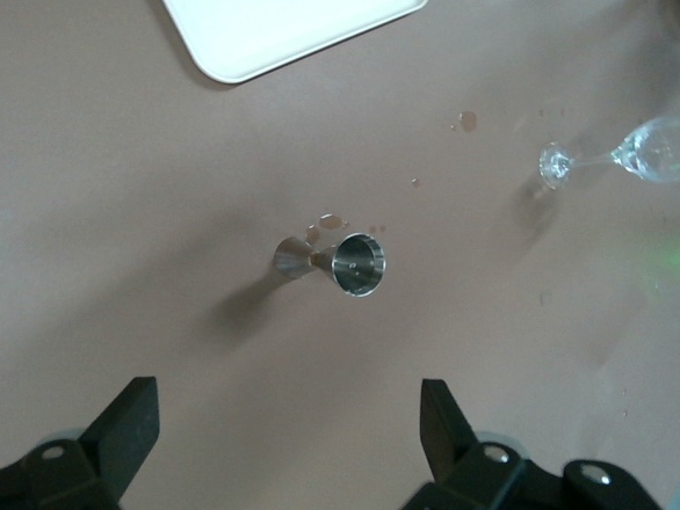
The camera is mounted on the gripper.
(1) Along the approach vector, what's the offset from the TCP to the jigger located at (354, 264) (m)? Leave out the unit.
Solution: 0.195
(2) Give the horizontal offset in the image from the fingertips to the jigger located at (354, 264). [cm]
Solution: right by 4.0
